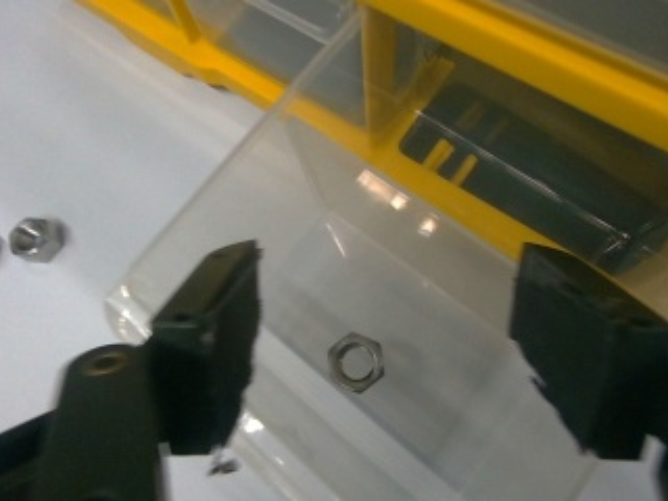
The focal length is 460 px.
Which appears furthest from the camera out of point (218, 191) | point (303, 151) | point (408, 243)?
point (408, 243)

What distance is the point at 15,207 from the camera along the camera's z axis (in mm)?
256

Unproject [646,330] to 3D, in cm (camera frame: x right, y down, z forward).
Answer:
(4.7, 1.2, 6.6)

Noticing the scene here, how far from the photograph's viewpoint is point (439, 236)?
0.708 ft

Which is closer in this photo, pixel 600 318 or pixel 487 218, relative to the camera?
pixel 600 318

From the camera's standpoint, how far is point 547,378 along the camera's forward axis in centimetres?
8.6

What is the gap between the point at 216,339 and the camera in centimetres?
7.1

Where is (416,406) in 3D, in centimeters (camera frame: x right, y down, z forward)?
(3.6, 6.8, 19.7)

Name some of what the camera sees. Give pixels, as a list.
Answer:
- clear drawer (443, 314)

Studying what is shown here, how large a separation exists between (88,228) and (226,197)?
149mm

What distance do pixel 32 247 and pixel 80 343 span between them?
5.7 cm

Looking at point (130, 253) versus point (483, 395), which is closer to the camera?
point (483, 395)

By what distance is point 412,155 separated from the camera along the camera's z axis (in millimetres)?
214

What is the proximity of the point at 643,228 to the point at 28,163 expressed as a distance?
12.41 inches

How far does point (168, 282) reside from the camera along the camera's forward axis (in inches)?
4.90

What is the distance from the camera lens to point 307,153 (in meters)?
0.160

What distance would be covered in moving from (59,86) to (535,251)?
11.91 inches

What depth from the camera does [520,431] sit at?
0.189 meters
